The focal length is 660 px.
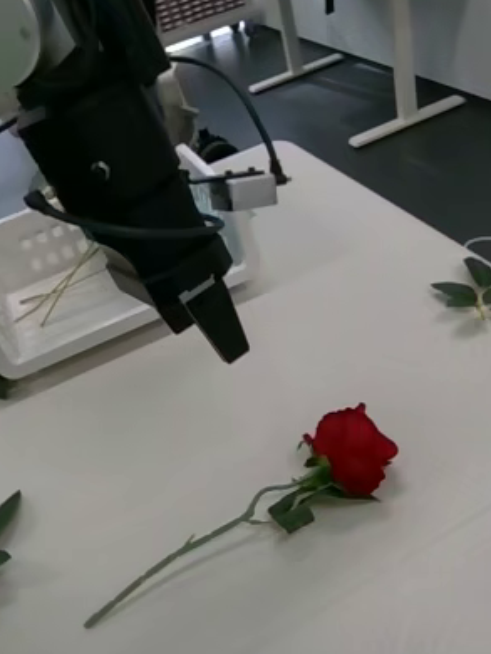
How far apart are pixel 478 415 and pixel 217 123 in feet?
9.989

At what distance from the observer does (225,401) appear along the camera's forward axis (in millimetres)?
738

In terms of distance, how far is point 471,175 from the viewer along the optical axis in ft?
8.068

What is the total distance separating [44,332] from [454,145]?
2.222 metres

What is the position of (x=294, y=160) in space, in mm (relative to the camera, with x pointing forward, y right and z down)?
(1189, 88, -298)

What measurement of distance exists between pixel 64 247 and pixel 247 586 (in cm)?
65.5

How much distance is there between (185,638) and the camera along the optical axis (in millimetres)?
529

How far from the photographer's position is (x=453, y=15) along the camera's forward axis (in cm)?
281.5

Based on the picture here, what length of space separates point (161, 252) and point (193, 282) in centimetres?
2.9

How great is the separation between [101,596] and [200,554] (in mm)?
93

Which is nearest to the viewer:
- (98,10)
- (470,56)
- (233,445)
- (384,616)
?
(98,10)

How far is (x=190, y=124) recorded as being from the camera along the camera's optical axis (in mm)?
2196

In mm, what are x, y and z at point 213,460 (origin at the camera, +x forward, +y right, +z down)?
(674, -32, 137)

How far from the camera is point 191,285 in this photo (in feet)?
1.461

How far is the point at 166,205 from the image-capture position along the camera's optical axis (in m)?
0.437

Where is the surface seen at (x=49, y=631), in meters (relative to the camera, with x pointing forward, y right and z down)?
(0.565, -0.169, 0.263)

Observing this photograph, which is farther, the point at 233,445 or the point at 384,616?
the point at 233,445

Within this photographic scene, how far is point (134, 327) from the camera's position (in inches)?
33.59

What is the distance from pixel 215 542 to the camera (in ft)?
1.948

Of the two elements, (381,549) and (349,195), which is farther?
(349,195)

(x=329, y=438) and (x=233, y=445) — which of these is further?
(x=233, y=445)

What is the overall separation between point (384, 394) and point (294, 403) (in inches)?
3.82

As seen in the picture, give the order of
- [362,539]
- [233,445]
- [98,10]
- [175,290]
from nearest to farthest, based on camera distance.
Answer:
1. [98,10]
2. [175,290]
3. [362,539]
4. [233,445]
